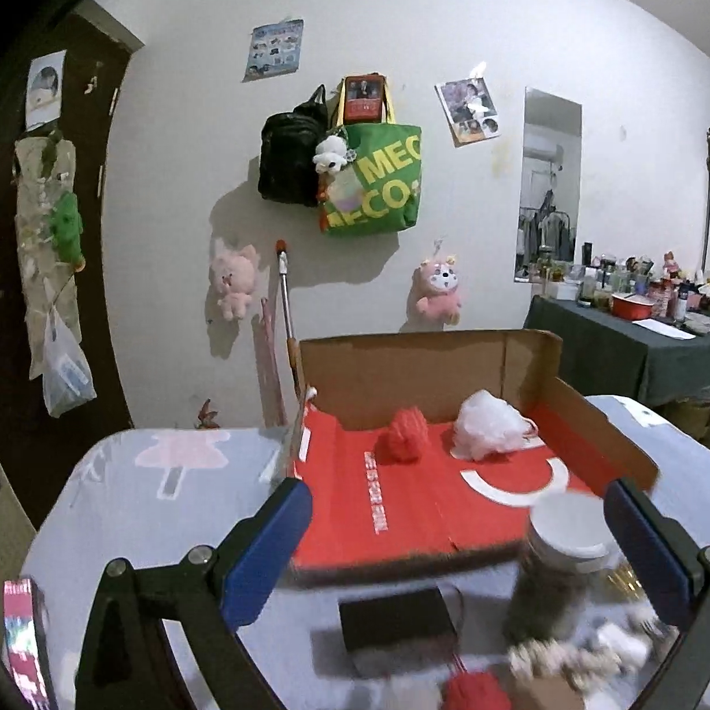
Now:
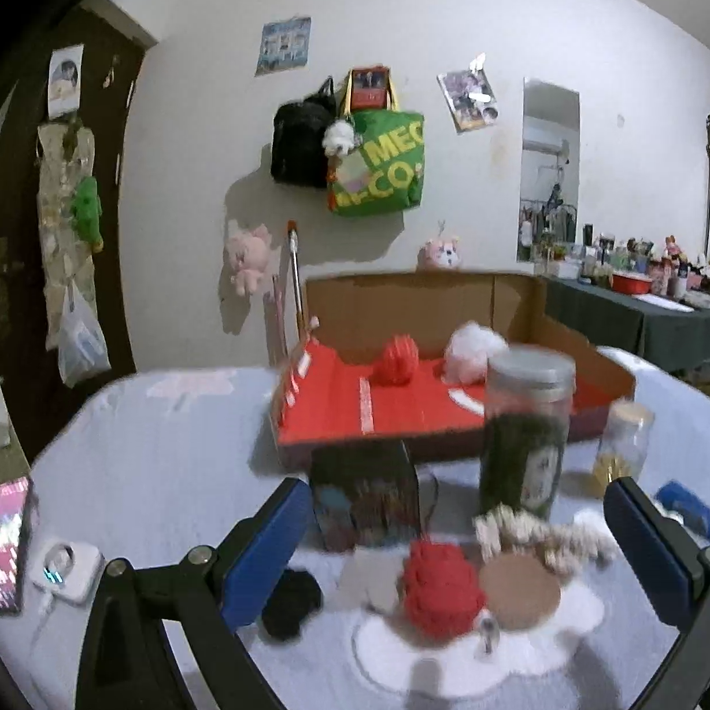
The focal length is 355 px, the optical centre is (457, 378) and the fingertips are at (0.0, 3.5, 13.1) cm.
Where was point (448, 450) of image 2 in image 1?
[468, 560]
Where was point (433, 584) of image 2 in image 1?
out of view
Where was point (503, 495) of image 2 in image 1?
[534, 629]
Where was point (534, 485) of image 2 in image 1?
[563, 619]
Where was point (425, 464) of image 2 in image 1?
[446, 577]
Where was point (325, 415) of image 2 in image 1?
[331, 504]
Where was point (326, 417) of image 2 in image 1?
[333, 507]
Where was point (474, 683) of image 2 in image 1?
out of view
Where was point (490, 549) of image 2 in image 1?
[521, 673]
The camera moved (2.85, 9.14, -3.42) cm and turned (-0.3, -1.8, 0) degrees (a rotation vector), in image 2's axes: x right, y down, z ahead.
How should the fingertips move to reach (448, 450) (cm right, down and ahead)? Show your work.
In image 1: (468, 560)
Lens distortion: too large to triangulate
Depth: about 31.1 cm
Right of the camera = (x - centre x) * depth / focal length = (448 - 457) * 31.1 / 355 = -0.8 cm
Down from the camera = (y - centre y) * depth / focal length = (450 - 378) * 31.1 / 355 = 6.3 cm
Offset = (right, down, depth) - fingertips = (-0.8, 6.3, 31.1) - (0.0, 3.5, 13.1) = (-0.8, 2.8, 18.0) cm
Between the fingers? no
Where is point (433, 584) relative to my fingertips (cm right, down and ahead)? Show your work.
In image 1: out of view, so can't triangulate
Depth: about 17.0 cm
Right of the camera: about -1.3 cm
Down from the camera: about 11.2 cm
Offset = (right, down, depth) - fingertips = (-1.3, 11.2, 17.0) - (0.0, 3.5, 13.1) = (-1.3, 7.7, 3.9) cm
Between the fingers? no
